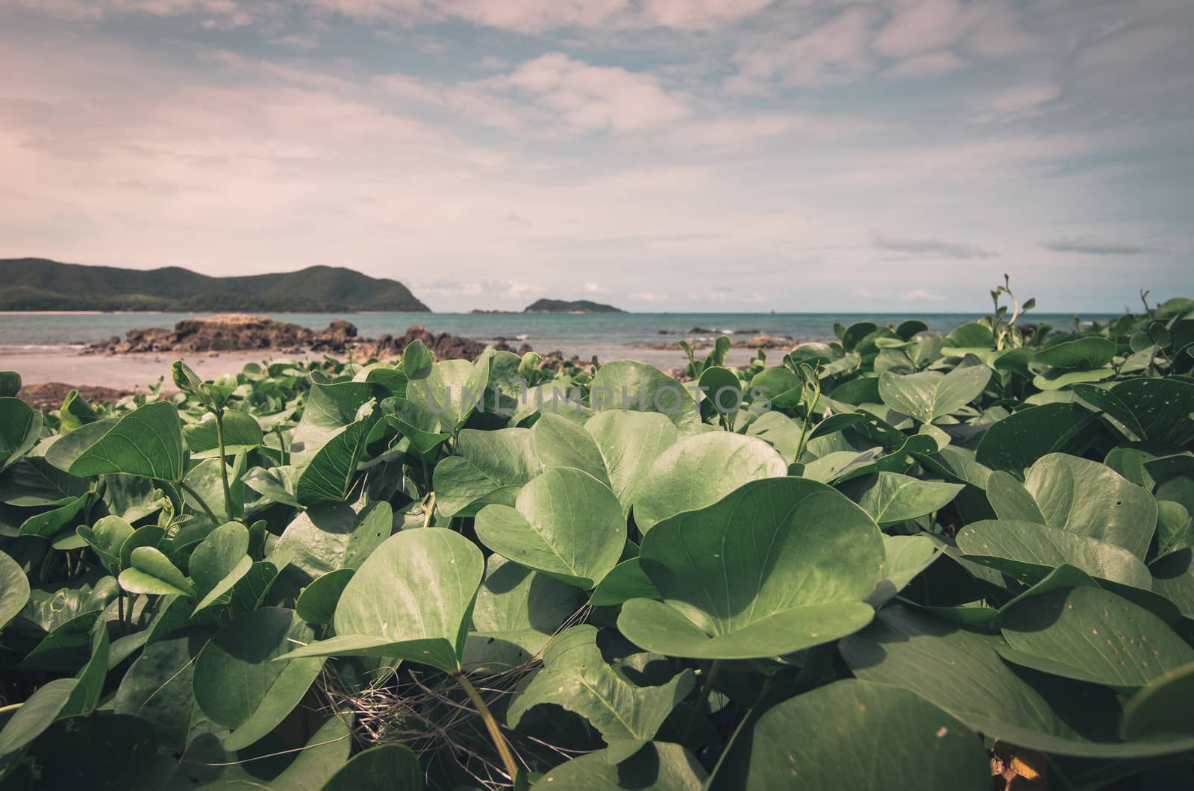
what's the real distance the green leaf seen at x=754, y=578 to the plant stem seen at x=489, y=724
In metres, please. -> 0.088 m
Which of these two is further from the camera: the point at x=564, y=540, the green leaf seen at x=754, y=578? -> The point at x=564, y=540
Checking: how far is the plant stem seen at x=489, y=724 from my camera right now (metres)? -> 0.204 m
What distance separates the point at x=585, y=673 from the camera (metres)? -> 0.225 m
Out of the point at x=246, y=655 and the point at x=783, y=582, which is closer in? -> The point at x=783, y=582
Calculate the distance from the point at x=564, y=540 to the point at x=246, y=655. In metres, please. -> 0.125 m
